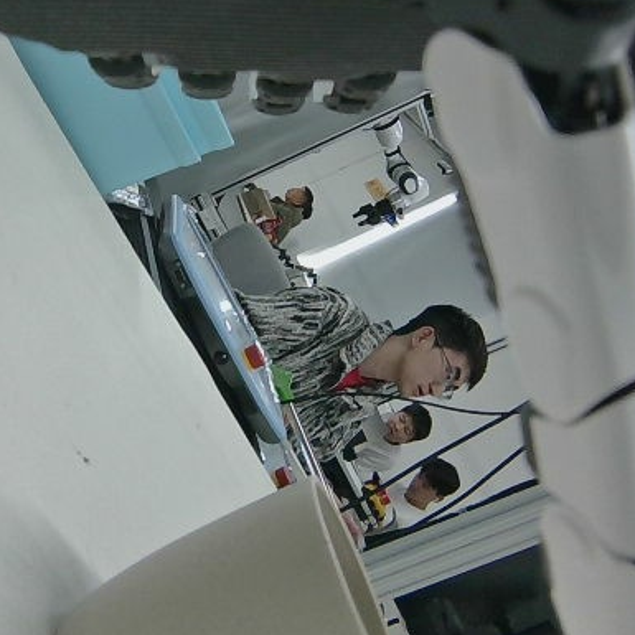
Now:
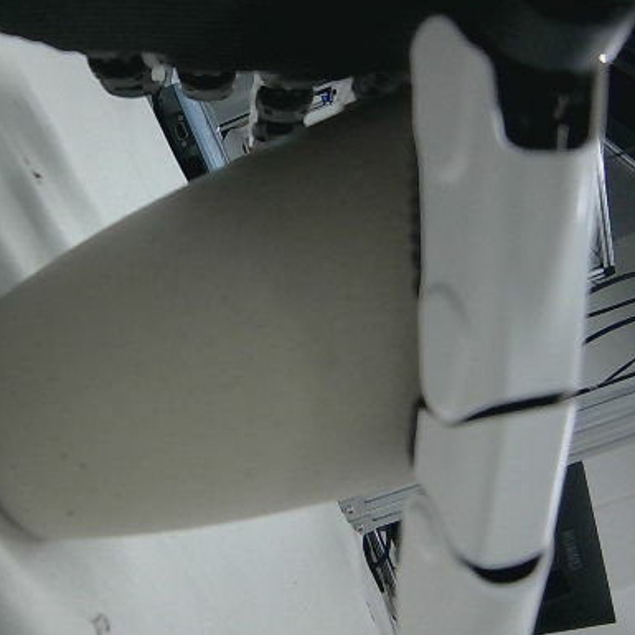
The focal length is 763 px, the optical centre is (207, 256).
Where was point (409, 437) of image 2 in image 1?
on the gripper
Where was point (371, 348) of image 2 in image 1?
out of view
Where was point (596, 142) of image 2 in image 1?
on the gripper
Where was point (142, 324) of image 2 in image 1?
out of view
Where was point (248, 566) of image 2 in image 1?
out of view
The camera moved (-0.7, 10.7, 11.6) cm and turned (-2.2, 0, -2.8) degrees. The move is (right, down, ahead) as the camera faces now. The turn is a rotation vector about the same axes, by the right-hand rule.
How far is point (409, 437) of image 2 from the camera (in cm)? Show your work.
Match in image 1: it moves with the camera, so can't triangulate
Estimated depth ≈ 11.4 cm
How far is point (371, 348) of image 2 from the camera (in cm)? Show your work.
Match in image 1: out of view, so can't triangulate
Estimated depth ≈ 10.9 cm
